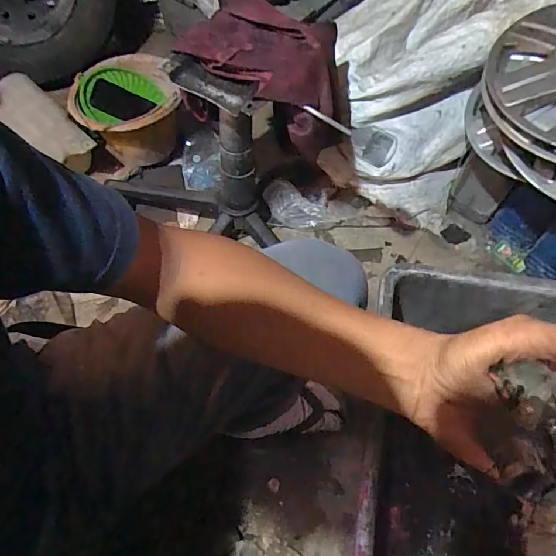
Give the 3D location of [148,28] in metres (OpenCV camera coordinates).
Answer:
(-0.404, -0.776, 1.381)

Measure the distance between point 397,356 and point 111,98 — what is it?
93.3cm

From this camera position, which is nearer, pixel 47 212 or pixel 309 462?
pixel 47 212

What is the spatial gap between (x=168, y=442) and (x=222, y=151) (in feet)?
1.654

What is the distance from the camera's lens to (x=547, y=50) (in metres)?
0.702

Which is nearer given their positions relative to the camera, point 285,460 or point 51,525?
point 51,525

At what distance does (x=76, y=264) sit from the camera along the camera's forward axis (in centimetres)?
28.9

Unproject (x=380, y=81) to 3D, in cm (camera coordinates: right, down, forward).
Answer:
(19.3, -37.0, 83.3)

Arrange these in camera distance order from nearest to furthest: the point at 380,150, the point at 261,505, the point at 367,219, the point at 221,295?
the point at 221,295, the point at 380,150, the point at 261,505, the point at 367,219

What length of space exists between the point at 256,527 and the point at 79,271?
0.617m

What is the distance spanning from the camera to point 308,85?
2.110ft

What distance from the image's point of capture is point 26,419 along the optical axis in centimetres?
46.1

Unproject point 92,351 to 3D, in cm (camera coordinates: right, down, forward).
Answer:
(-20.9, 8.2, 49.8)

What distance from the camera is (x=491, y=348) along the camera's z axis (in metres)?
0.247

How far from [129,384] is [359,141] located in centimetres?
44.0

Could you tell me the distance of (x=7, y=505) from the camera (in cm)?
42.2

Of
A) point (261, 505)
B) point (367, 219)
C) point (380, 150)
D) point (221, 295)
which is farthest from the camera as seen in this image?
point (367, 219)

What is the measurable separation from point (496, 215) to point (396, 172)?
0.240 meters

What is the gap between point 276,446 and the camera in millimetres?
784

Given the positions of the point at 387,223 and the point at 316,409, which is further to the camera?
the point at 387,223

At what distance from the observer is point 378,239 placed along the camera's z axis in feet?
3.312

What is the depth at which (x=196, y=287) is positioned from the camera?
13.95 inches

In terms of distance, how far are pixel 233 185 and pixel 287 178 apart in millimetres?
131
